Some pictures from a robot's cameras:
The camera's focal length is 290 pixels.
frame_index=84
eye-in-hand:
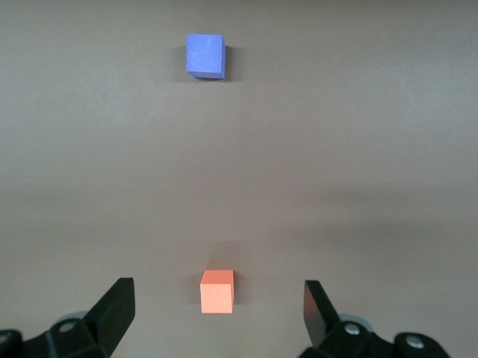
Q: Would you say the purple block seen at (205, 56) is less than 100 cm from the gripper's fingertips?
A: Yes.
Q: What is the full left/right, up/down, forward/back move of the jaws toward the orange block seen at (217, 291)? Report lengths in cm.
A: 3.1 cm left, 20.4 cm down and 37.8 cm forward.
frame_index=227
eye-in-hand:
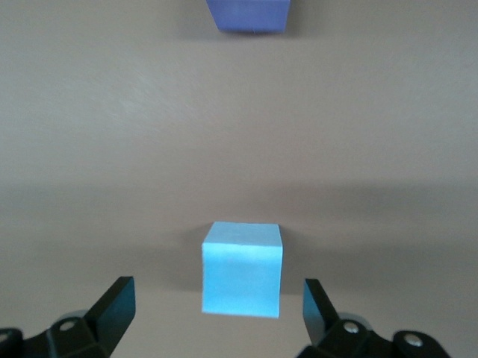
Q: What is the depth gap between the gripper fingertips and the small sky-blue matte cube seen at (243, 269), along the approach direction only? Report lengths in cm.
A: 5.0 cm.
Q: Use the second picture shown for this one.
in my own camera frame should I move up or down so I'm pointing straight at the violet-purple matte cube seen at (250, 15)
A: Up.
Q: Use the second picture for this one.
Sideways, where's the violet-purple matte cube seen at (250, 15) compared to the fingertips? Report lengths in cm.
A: 1.9 cm right.
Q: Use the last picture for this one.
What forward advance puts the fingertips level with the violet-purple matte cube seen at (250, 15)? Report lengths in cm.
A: 7.2 cm.
